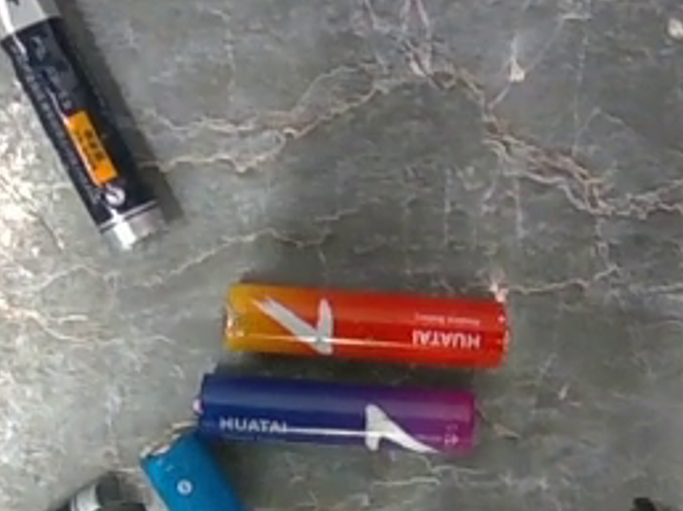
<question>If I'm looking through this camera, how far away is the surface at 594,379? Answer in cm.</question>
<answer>16.6 cm</answer>
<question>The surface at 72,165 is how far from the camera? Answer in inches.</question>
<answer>6.1 in</answer>
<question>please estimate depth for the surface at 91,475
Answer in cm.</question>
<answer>16.9 cm</answer>
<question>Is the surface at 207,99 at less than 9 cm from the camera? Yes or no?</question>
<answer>no</answer>
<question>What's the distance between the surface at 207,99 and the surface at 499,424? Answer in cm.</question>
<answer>6.9 cm</answer>
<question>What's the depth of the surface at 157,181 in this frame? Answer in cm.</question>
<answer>16.3 cm</answer>
